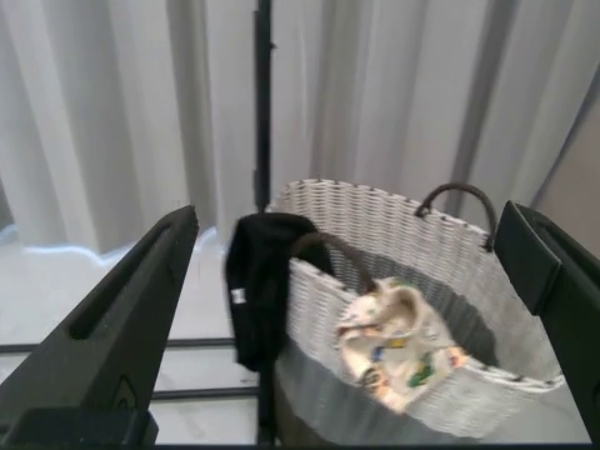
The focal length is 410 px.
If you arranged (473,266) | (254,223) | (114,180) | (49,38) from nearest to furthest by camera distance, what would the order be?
(254,223) → (473,266) → (49,38) → (114,180)

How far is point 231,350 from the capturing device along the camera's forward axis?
972 millimetres

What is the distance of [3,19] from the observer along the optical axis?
3.247 feet

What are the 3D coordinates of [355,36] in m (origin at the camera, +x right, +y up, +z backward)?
(0.148, 0.498, -1.058)

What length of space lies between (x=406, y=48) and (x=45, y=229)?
1.19 m

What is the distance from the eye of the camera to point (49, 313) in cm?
103.5

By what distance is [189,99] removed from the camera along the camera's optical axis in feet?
3.68

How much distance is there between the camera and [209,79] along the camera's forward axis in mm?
1070

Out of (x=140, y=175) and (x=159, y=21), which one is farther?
(x=140, y=175)

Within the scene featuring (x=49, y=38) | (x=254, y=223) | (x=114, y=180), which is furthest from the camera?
(x=114, y=180)

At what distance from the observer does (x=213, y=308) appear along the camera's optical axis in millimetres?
1098

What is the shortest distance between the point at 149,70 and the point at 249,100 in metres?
0.27

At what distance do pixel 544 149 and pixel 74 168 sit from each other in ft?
4.75

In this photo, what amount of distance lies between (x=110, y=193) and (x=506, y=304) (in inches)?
42.77

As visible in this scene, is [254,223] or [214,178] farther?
[214,178]

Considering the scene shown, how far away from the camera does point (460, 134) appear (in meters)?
1.23

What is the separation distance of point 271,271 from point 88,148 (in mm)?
854

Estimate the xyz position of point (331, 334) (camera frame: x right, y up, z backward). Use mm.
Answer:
(42, -143, -526)

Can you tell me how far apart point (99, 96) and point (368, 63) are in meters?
0.72

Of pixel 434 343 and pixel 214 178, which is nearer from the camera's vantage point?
pixel 434 343

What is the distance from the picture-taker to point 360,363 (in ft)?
1.46

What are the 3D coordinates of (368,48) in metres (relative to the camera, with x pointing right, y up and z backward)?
(0.182, 0.470, -1.063)

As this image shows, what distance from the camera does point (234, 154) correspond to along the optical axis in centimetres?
118.5
